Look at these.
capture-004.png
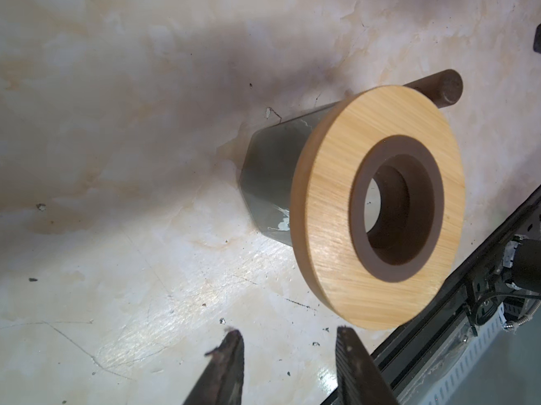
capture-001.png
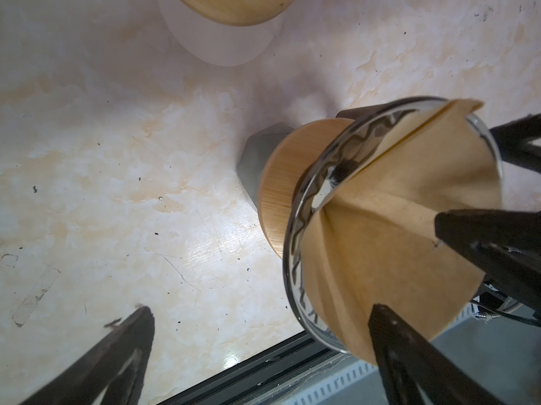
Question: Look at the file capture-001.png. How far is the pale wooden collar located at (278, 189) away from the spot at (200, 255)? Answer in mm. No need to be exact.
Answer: 151

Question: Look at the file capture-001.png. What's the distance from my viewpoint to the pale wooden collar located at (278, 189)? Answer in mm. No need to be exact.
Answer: 140

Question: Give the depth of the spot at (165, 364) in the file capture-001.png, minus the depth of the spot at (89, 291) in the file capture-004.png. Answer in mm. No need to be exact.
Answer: 111

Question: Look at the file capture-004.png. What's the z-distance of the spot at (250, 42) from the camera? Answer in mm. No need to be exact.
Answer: 192

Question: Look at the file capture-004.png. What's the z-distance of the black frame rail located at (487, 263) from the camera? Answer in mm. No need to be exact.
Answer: 335

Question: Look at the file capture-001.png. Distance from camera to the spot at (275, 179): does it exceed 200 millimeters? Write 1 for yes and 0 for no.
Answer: 0

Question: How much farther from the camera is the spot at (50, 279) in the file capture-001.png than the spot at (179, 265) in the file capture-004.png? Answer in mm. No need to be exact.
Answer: 29

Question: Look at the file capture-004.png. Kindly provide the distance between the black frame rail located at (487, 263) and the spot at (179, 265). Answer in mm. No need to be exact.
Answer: 368

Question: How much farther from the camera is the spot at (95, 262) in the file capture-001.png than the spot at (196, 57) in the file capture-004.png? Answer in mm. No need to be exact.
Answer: 44

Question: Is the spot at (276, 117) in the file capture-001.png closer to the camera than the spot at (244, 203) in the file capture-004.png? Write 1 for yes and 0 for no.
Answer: 0

